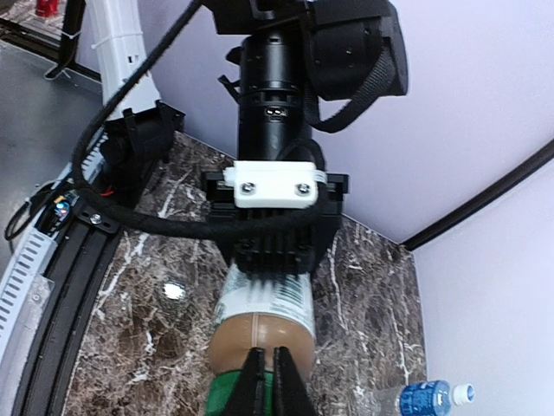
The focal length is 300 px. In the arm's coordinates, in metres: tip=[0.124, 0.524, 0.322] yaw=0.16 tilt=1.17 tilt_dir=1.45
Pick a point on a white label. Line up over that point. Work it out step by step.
White label: pixel (287, 299)
Spot straight below the gripper: (135, 377)
Gap right in the image ≈ 0.014 m
Gap up in the image ≈ 0.028 m
Image right, in the arm's axes = (cos(yaw), sin(yaw)) = (cos(0.16), sin(0.16)) = (0.987, 0.159)
Image up, in the arm's axes = (-sin(yaw), cos(yaw)) = (-0.159, 0.987)
Move = gap right · image right + gap up · image up = 0.014 · (0.987, 0.159) + 0.028 · (-0.159, 0.987) = (0.009, 0.030) m
Target = tip + move = (0.124, 0.524) + (0.009, 0.030) = (0.133, 0.554) m
Distance to move = √(0.009² + 0.030²) = 0.031 m
Lined up already (within 0.02 m)? 0.031 ≥ 0.02, so no
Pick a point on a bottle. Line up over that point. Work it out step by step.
Bottle: pixel (268, 315)
Spot straight below the gripper: (135, 377)
Gap right in the image ≈ 0.003 m
Gap up in the image ≈ 0.019 m
Image right, in the arm's axes = (cos(yaw), sin(yaw)) = (cos(0.16), sin(0.16)) = (0.987, 0.159)
Image up, in the arm's axes = (-sin(yaw), cos(yaw)) = (-0.159, 0.987)
Move = gap right · image right + gap up · image up = 0.003 · (0.987, 0.159) + 0.019 · (-0.159, 0.987) = (0.000, 0.019) m
Target = tip + move = (0.124, 0.524) + (0.000, 0.019) = (0.124, 0.543) m
Distance to move = √(0.000² + 0.019²) = 0.019 m
Lined up already (within 0.02 m)? 0.019 < 0.02, so yes
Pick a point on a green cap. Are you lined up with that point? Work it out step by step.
Green cap: pixel (222, 387)
Spot straight below the gripper: (135, 377)
Gap right in the image ≈ -0.011 m, ignoring height (the point only appears right of the landing spot because of the viewpoint)
Gap up in the image ≈ -0.010 m
Image right, in the arm's axes = (cos(yaw), sin(yaw)) = (cos(0.16), sin(0.16)) = (0.987, 0.159)
Image up, in the arm's axes = (-sin(yaw), cos(yaw)) = (-0.159, 0.987)
Move = gap right · image right + gap up · image up = -0.011 · (0.987, 0.159) + (-0.010) · (-0.159, 0.987) = (-0.009, -0.012) m
Target = tip + move = (0.124, 0.524) + (-0.009, -0.012) = (0.115, 0.512) m
Distance to move = √((-0.009)² + (-0.012)²) = 0.015 m
Lined up (within 0.02 m)? 0.015 < 0.02, so yes
